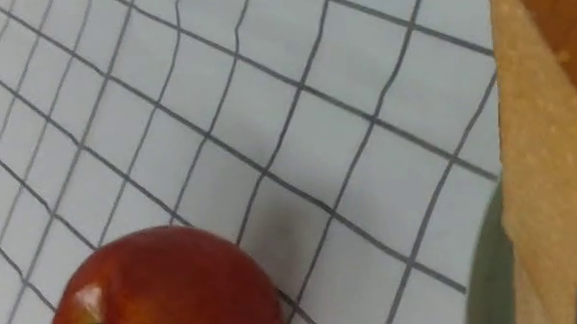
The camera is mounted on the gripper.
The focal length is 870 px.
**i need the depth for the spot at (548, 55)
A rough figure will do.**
127 millimetres

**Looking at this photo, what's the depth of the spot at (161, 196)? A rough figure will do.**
442 millimetres

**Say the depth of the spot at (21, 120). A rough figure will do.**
572 millimetres

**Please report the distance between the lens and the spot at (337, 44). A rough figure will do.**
367 millimetres

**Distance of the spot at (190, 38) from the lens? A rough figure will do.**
452 millimetres

